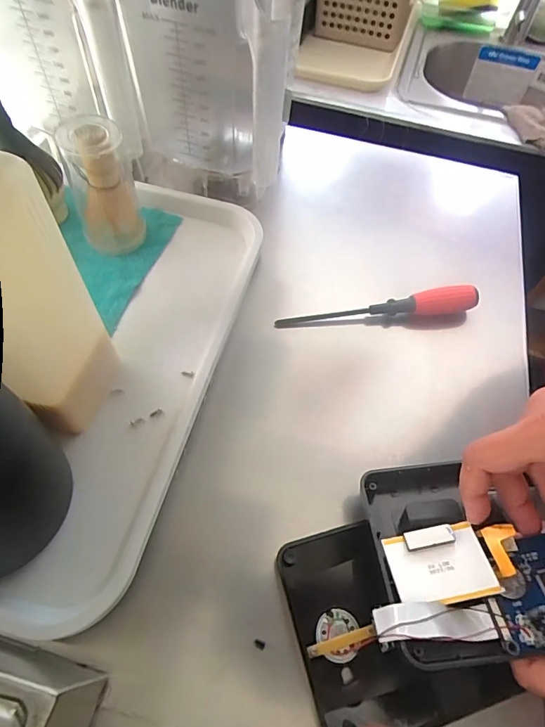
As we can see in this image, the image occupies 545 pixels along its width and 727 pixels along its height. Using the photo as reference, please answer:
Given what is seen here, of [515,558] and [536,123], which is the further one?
[536,123]

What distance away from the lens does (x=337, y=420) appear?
79.6 cm

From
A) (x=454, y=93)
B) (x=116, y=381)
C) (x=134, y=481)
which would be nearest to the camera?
(x=134, y=481)

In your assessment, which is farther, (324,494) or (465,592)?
(324,494)

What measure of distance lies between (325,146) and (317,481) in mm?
555

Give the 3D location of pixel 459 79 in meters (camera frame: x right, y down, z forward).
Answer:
(0.391, -0.591, 0.895)

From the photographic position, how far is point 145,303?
0.398m

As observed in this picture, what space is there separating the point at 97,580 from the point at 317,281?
0.603 metres

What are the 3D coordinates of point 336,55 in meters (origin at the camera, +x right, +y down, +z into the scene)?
(0.117, -0.561, 0.781)

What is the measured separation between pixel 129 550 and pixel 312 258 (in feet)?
1.862

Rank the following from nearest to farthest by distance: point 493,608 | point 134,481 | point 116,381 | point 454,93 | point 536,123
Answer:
point 493,608 → point 134,481 → point 116,381 → point 536,123 → point 454,93

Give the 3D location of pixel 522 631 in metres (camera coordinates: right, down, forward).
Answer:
(0.144, 0.154, 0.247)

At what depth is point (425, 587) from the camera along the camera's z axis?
258 mm

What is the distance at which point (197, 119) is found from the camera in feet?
1.298

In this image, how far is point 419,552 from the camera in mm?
270

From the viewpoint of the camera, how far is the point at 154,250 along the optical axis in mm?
431

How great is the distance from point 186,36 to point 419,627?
436 millimetres

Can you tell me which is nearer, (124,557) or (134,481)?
(124,557)

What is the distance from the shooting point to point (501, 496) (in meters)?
0.292

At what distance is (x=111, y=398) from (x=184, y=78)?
10.84 inches

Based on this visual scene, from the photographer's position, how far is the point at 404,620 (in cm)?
24.4

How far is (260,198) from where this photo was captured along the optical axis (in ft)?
1.597

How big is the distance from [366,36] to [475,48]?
10.79 inches
